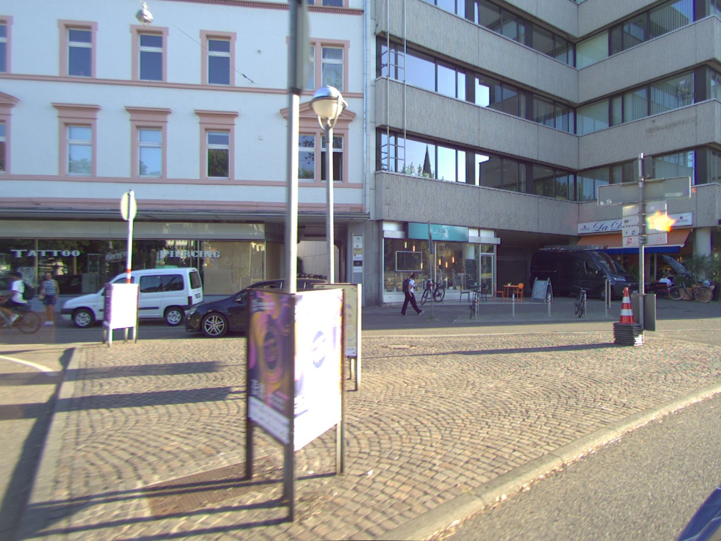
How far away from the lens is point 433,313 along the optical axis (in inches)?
630

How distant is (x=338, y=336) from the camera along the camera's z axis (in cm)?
1060

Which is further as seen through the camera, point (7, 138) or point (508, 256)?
point (508, 256)

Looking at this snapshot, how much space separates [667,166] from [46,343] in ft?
91.1

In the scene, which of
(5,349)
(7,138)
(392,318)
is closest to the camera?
(5,349)

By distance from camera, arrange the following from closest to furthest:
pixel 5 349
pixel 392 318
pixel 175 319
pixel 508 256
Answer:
pixel 5 349 → pixel 175 319 → pixel 392 318 → pixel 508 256

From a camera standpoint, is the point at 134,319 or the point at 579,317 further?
the point at 579,317

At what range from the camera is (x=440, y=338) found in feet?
33.0

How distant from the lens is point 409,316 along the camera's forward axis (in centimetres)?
1590

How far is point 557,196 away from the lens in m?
25.4

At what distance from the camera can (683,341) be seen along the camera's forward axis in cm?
915

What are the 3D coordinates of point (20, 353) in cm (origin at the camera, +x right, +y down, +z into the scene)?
(-648, 152, 873)

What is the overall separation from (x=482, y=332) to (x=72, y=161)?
17.3m

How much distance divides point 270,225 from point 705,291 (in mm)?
20590

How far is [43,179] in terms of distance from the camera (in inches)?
706

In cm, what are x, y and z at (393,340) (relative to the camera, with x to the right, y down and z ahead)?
(73, 148, 989)

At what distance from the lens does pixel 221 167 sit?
22115 millimetres

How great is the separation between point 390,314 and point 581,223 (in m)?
16.2

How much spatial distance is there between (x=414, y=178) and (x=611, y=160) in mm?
13332

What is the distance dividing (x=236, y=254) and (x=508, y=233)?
15225mm

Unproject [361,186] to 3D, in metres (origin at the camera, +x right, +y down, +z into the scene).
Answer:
(0.07, -3.49, 19.25)

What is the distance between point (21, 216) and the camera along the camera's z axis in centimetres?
1776

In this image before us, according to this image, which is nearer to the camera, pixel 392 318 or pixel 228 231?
pixel 392 318
